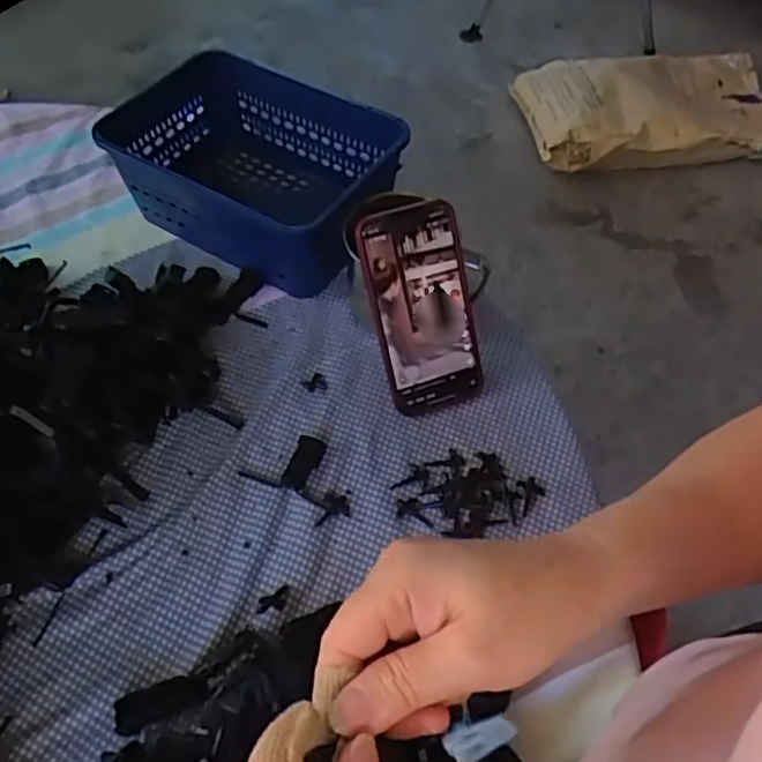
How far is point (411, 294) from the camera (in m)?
0.531
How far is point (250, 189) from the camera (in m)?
0.608
